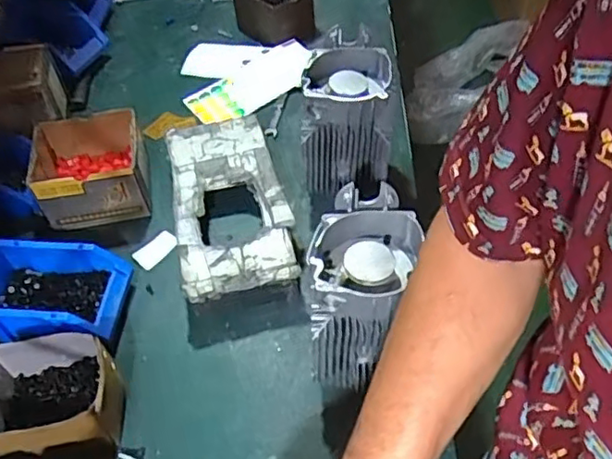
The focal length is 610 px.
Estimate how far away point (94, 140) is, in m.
0.860
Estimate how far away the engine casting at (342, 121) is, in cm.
85.4
